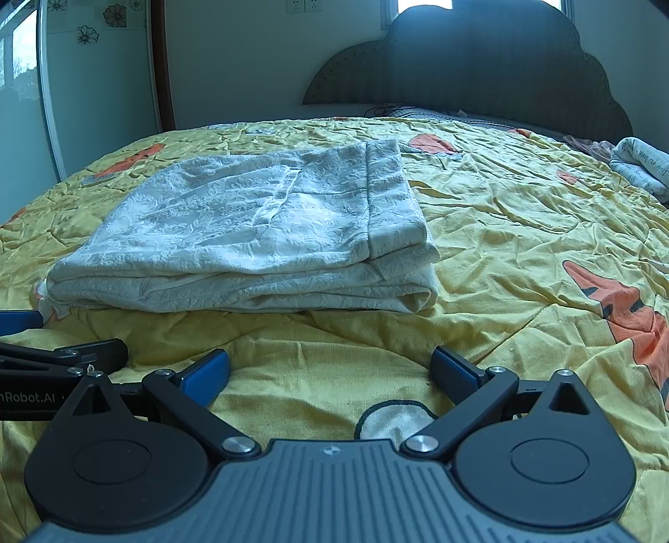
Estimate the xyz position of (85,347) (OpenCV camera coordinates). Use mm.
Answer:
(-116, 31, 111)

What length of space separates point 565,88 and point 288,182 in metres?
1.842

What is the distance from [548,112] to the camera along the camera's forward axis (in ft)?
3.989

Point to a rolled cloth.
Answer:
[639, 165]

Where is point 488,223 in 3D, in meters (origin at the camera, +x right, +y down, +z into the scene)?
(0.149, -0.056, 0.270)

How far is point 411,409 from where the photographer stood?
0.129 m

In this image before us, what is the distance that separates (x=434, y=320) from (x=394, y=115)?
46.87 inches

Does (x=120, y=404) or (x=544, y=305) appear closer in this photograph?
(x=120, y=404)

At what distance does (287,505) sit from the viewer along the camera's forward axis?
0.042m

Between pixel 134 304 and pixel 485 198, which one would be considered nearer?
pixel 134 304

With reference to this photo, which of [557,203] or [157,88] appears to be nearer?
[557,203]

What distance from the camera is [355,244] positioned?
0.180 m

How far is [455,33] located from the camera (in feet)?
3.504

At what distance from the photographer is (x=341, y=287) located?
0.572ft

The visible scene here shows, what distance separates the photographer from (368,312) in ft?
0.569

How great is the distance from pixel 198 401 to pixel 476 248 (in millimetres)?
216

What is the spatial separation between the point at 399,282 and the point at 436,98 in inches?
58.79

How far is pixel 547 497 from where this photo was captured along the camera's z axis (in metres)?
0.035
